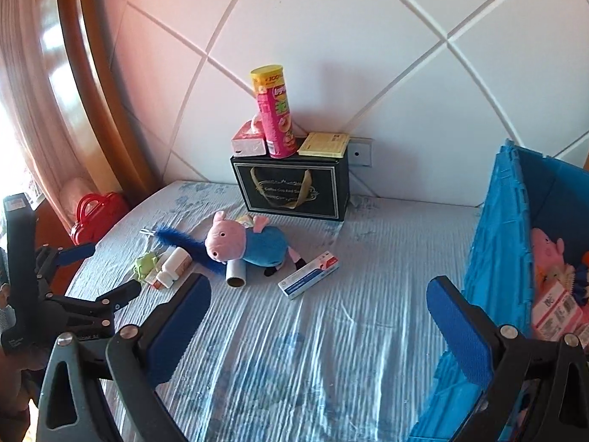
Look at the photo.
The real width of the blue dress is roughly 9.0 cm.
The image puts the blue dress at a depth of 54.4 cm.
